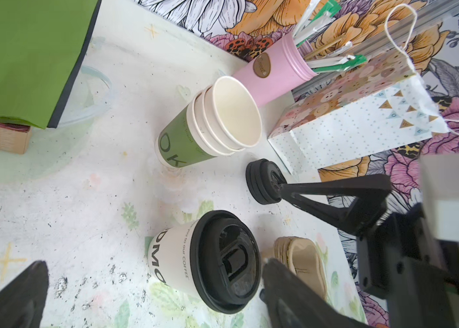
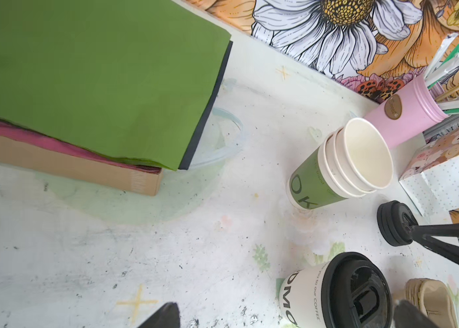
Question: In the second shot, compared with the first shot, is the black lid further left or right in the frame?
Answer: right

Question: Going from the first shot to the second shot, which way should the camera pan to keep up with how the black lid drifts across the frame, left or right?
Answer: right

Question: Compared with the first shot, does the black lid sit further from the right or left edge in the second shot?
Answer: left

